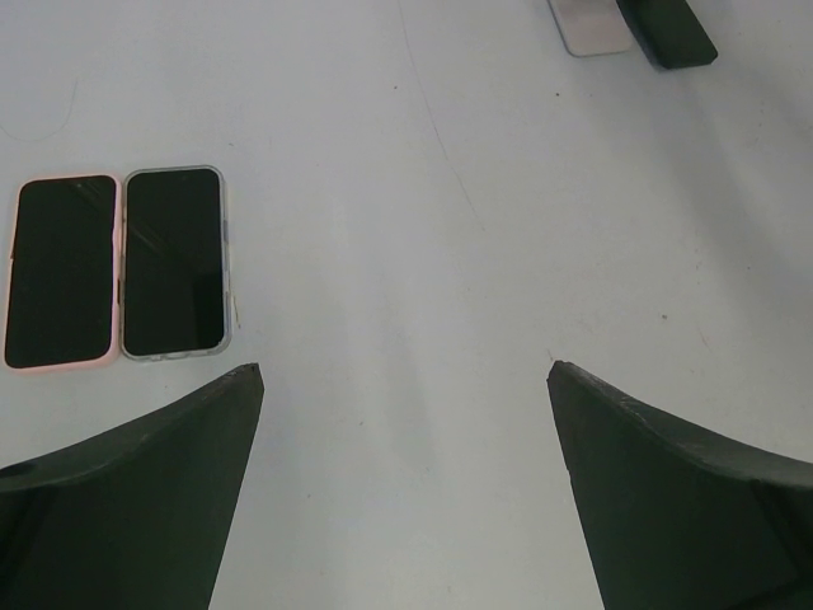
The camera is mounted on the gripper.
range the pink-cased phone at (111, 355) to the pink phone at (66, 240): 0.095 m
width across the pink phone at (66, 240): 0.074 m
